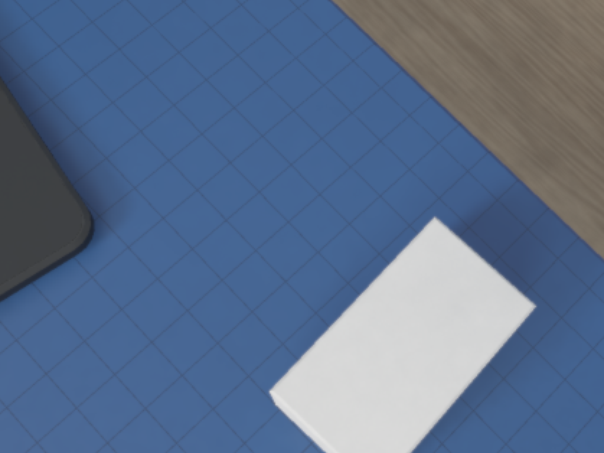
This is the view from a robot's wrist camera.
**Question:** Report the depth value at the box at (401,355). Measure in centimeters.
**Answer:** about 22.4 centimeters

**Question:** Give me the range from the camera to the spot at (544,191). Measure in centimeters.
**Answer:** about 115.0 centimeters

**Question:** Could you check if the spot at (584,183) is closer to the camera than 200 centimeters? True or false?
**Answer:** true

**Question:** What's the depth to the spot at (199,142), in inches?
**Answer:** about 11.1 inches

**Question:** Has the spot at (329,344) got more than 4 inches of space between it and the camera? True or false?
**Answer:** true

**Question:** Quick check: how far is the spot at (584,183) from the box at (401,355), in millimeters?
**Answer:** about 1003 millimeters

